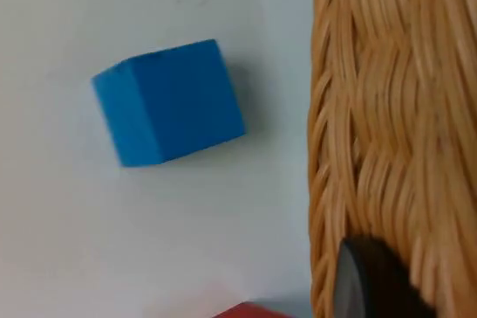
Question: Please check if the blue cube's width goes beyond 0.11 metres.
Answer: no

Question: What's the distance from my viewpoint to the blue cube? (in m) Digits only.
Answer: 0.255

